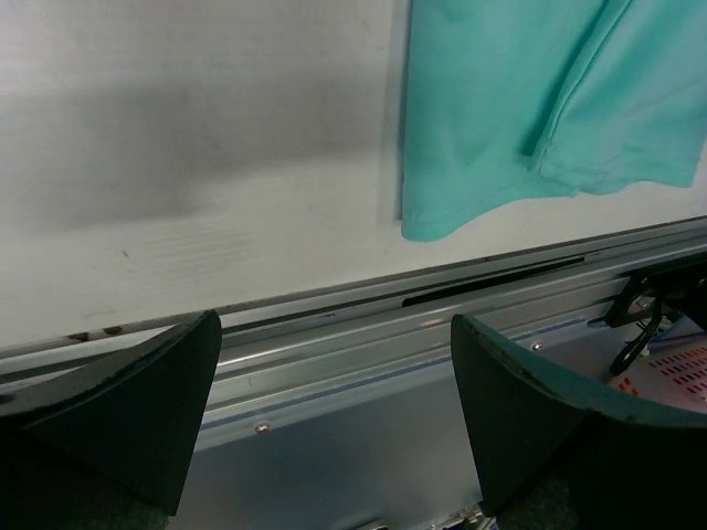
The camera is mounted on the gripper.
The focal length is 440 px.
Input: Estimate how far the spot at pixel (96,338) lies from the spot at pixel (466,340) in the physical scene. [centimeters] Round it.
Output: 17 cm.
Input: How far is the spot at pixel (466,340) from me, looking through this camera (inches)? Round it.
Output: 5 in.
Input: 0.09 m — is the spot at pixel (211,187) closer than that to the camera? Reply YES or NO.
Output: NO.
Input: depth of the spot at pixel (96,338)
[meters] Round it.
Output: 0.21 m.
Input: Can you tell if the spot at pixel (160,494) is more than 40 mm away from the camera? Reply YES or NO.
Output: YES.
